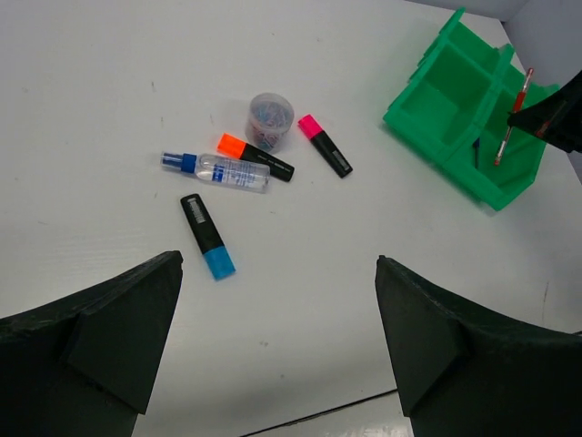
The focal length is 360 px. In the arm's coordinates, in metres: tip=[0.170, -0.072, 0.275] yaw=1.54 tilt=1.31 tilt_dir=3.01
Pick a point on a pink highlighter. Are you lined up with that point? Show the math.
Pink highlighter: pixel (310, 127)
Spot straight below the gripper: (200, 331)
Error right in the image: about 0.122 m
Error up in the image: about 0.285 m
Image right, in the arm's axes = (cos(yaw), sin(yaw)) = (cos(1.54), sin(1.54)) = (0.031, 1.000)
Image up, in the arm's axes = (-sin(yaw), cos(yaw)) = (-1.000, 0.031)
Move = error right * image right + error up * image up = 0.122 * (0.031, 1.000) + 0.285 * (-1.000, 0.031) = (-0.281, 0.131) m
New position = tip + move = (0.170, -0.072) + (-0.281, 0.131) = (-0.111, 0.059) m
Distance to move = sqrt((-0.281)^2 + 0.131^2) = 0.310 m
Lined up (within 0.02 m)? 0.310 >= 0.02, so no
